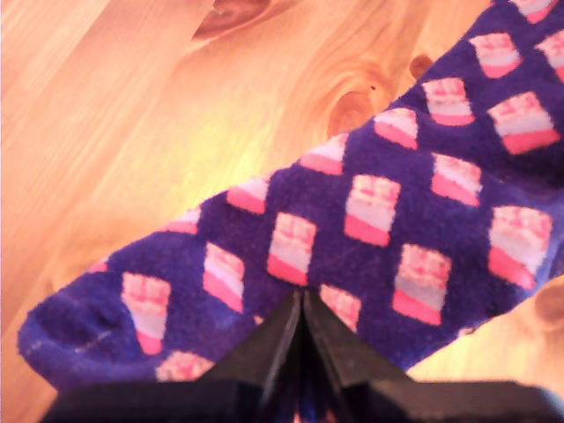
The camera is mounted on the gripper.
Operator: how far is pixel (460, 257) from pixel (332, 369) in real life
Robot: Roughly 56 mm.
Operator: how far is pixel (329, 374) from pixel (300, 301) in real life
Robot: Roughly 38 mm.
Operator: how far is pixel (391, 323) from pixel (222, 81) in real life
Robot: Roughly 119 mm.
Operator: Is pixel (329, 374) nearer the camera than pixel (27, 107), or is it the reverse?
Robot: Pixel (329, 374).
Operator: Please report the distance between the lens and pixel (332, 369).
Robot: Roughly 83 mm.
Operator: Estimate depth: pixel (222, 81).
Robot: Roughly 170 mm.
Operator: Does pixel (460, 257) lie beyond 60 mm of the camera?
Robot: Yes.
